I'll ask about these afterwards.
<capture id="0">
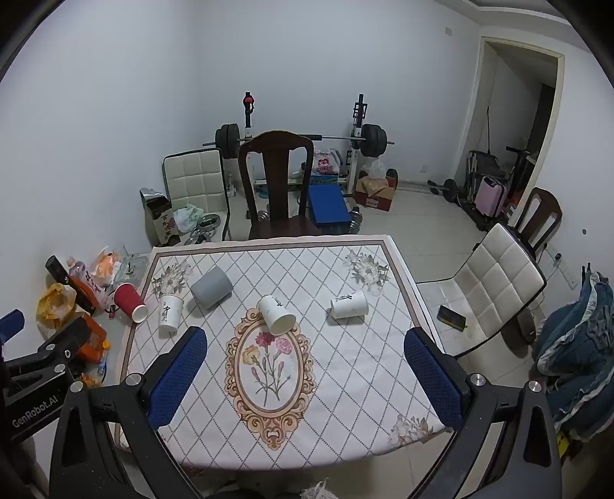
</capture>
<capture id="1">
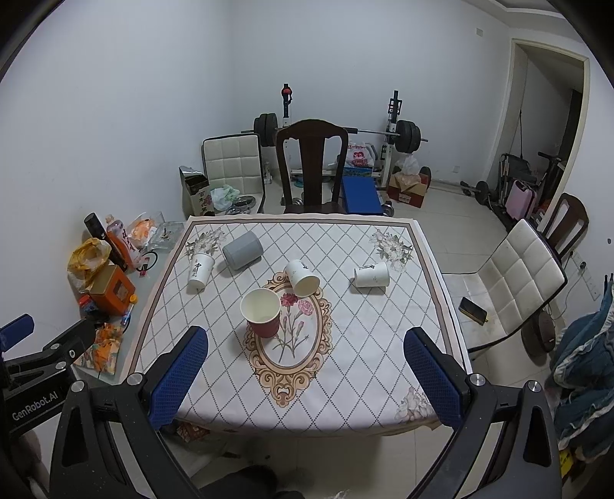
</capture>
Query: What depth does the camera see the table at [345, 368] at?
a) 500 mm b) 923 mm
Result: a)
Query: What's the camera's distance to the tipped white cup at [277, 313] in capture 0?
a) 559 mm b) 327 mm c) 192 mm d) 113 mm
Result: a)
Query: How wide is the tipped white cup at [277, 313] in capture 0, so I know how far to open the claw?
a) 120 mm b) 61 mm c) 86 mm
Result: b)
